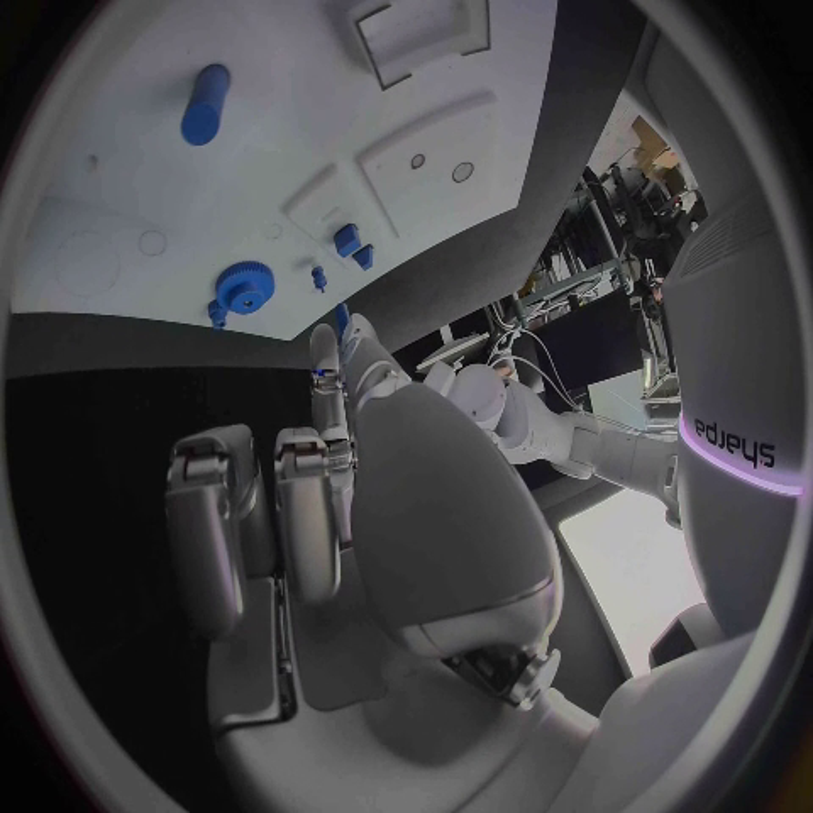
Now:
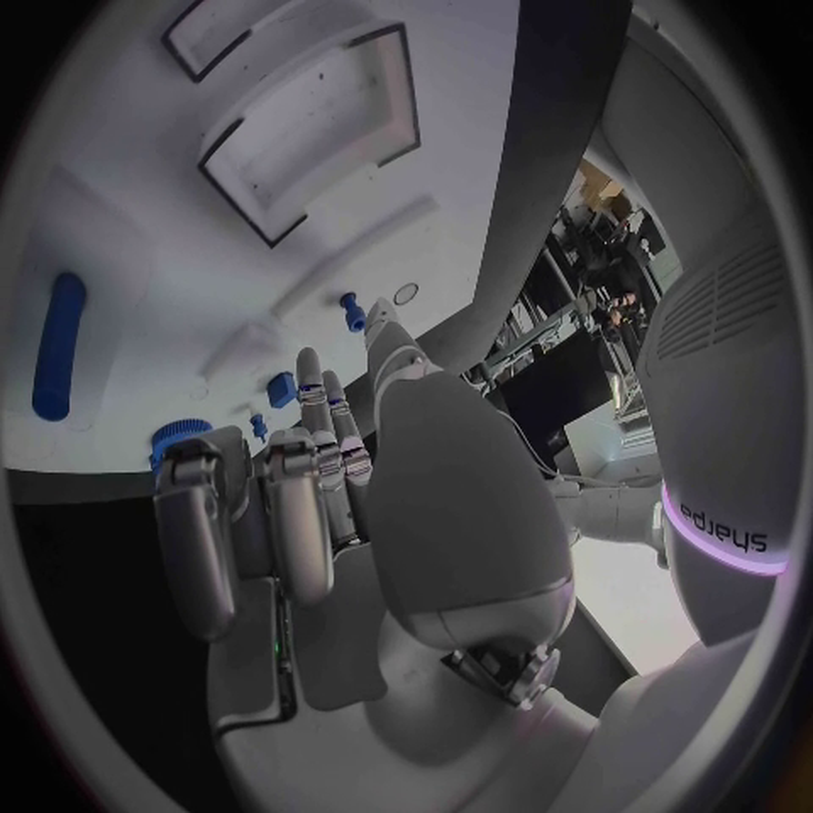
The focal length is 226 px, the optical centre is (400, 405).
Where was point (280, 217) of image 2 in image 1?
[393, 70]
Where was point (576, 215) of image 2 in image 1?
[628, 178]
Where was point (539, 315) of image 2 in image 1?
[578, 266]
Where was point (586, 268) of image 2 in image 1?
[634, 234]
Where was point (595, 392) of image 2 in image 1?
[626, 356]
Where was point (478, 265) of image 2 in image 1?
[525, 167]
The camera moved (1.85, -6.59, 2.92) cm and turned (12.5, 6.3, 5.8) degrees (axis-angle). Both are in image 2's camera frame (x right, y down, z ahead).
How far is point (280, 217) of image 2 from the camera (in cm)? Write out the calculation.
In image 1: (393, 70)
Lens distortion: too large to triangulate
Estimated depth ~ 6.5 cm
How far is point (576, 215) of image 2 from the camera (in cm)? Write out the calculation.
In image 1: (628, 178)
Lens distortion: too large to triangulate
Estimated depth ~ 166.3 cm
